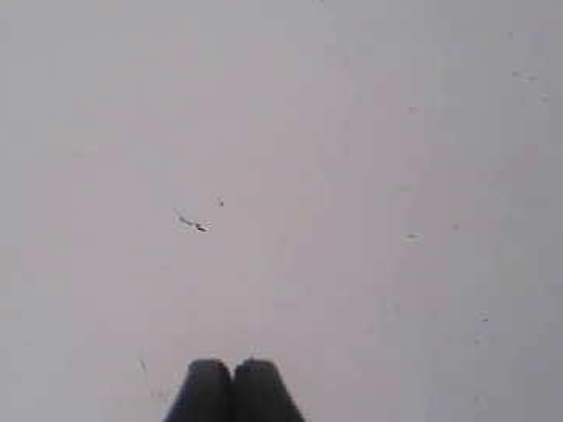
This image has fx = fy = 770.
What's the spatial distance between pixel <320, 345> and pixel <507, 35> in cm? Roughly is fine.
20 centimeters

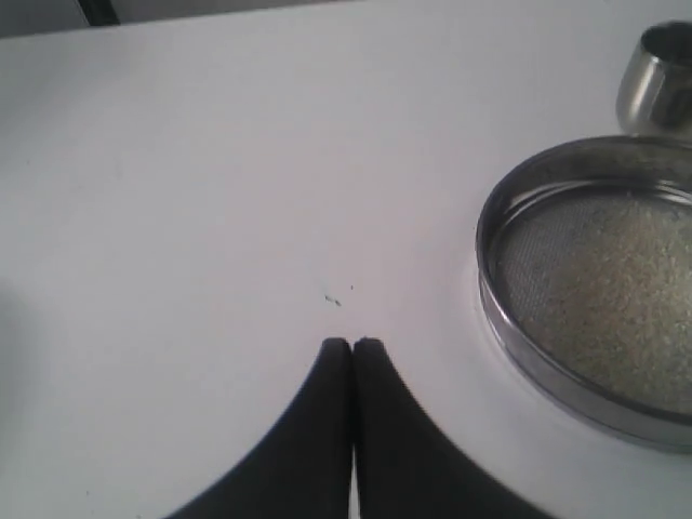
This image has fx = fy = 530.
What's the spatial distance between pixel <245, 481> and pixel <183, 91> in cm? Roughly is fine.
58 centimeters

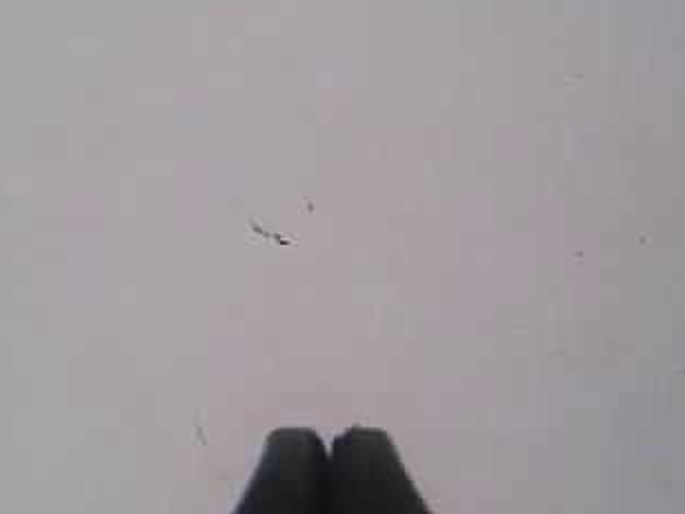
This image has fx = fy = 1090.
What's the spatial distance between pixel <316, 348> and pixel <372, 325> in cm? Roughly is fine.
2 centimeters

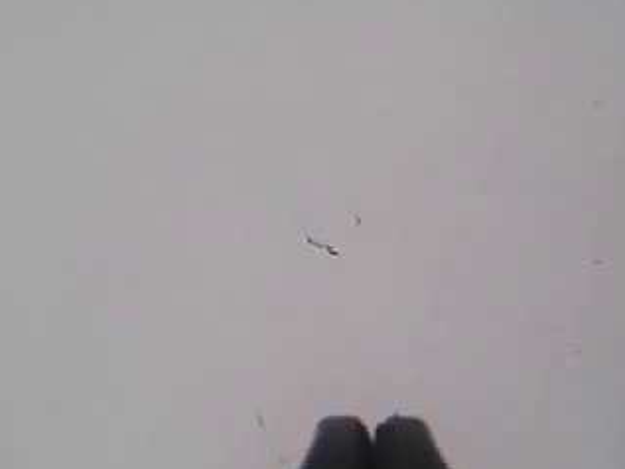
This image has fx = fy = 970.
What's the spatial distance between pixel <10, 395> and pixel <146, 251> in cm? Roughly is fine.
7 centimeters

